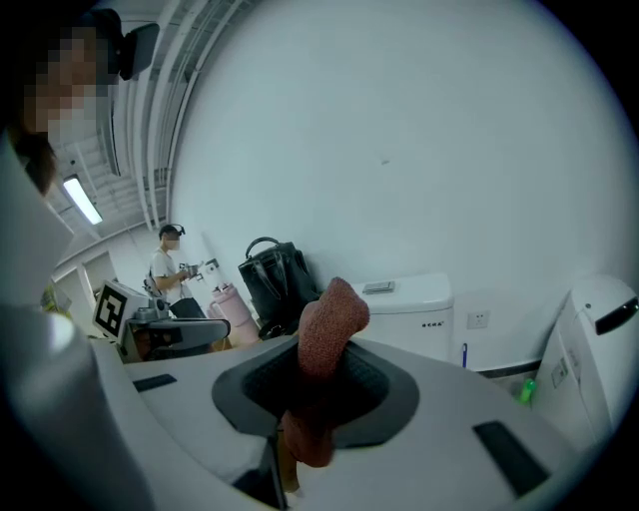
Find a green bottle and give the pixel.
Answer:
(526,388)

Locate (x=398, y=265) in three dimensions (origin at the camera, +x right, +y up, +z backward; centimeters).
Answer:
(27.5, -2.5, -47.9)

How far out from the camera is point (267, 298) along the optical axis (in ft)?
1.766

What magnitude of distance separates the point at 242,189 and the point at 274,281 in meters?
0.613

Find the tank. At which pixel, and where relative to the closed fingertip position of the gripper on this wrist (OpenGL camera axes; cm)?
(409, 308), offset (20.7, -5.7, -18.5)

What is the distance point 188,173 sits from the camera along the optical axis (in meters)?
1.169

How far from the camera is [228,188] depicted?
33.35 inches

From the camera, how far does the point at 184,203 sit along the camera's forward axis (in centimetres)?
150.9

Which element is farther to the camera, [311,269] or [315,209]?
[311,269]

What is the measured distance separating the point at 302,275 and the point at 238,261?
76.4 cm

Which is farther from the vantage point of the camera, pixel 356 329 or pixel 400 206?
pixel 400 206

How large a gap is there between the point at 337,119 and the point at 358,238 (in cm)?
42.0

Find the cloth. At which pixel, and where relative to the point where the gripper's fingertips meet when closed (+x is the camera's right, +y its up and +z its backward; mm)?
(327, 338), offset (13, 6, 24)

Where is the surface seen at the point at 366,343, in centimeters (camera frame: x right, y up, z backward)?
(3.1, -5.5, -8.7)

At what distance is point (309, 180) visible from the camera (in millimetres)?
542

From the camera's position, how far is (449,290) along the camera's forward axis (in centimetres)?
25.7

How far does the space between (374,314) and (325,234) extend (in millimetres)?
359

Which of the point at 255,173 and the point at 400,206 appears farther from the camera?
the point at 255,173

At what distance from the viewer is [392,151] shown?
357mm

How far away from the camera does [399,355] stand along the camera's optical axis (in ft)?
0.233
